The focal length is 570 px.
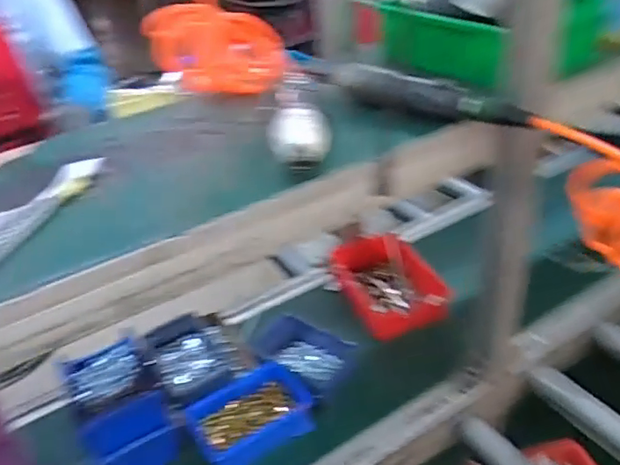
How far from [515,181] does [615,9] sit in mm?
294

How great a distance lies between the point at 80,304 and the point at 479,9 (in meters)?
0.53

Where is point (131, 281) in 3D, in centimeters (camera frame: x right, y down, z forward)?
(-14.7, 4.0, 47.0)

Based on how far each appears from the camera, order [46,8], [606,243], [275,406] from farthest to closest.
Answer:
[46,8] > [275,406] > [606,243]

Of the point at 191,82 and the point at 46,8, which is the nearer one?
the point at 191,82

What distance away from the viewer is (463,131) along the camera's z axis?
23.22 inches

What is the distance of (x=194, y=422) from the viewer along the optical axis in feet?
2.47

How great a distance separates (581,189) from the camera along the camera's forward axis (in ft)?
1.88

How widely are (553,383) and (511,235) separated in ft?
1.02

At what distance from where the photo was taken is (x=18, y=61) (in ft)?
4.26

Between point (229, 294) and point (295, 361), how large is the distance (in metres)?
0.22

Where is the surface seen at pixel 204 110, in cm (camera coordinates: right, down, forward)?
(-12.9, -14.9, 69.7)

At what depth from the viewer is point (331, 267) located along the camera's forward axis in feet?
3.38

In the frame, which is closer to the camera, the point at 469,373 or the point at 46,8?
the point at 469,373

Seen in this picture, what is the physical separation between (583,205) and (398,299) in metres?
0.45

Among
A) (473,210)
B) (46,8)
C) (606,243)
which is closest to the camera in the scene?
(606,243)

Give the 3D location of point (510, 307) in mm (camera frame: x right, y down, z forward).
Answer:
(260, 97, 740)

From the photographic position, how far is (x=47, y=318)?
448mm

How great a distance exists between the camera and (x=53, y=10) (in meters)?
1.28

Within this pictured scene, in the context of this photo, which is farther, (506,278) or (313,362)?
(313,362)

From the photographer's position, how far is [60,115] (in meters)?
1.14

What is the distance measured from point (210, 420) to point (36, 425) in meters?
0.22

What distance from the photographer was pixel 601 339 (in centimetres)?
100.1
